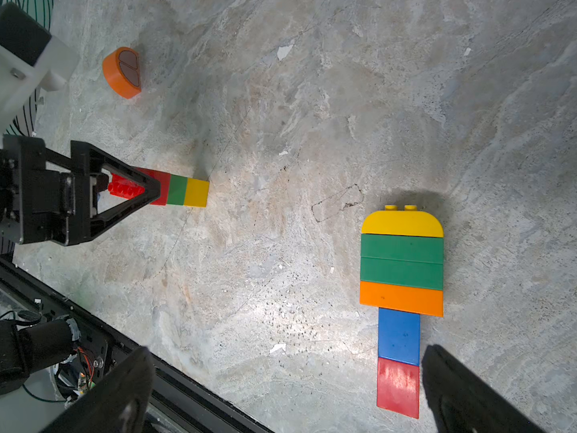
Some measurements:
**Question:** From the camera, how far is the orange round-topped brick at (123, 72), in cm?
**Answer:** around 39.1 cm

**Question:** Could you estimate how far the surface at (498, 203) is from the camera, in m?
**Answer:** around 0.231 m

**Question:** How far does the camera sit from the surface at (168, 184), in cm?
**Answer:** around 28.0 cm

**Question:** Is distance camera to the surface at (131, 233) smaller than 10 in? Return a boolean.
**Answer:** false

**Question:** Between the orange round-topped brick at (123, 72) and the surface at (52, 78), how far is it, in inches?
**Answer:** around 8.9 in

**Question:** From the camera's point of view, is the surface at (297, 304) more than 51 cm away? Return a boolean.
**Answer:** false

